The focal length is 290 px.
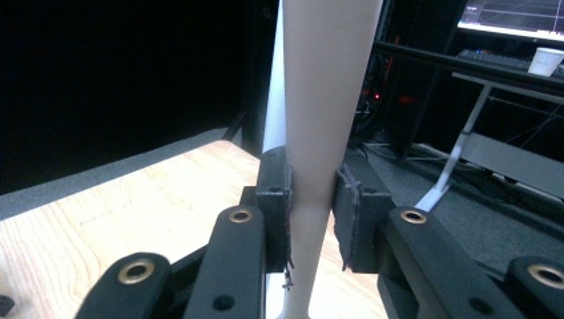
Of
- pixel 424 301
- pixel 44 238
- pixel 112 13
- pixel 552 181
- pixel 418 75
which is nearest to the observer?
pixel 424 301

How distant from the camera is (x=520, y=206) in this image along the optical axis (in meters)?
1.44

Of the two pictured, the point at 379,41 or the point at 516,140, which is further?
the point at 516,140

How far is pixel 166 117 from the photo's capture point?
121.9cm

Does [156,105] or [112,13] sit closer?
[112,13]

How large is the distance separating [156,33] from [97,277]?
3.087 ft

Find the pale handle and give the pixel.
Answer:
[318, 133]

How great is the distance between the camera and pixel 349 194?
0.08 meters

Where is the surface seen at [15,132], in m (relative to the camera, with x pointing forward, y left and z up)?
(0.882, 0.818, 0.083)

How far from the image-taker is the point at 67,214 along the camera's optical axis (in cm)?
44.6

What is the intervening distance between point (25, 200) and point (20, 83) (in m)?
0.58

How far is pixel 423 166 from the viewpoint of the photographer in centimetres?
167.0

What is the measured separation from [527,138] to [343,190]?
1.64 m

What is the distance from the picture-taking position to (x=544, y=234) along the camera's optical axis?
4.225ft

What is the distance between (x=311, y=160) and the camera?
0.08m

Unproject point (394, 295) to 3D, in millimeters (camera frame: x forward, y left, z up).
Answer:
(70, -27, -33)

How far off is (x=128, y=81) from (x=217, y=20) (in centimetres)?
43.8

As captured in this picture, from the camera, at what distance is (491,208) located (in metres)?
1.42
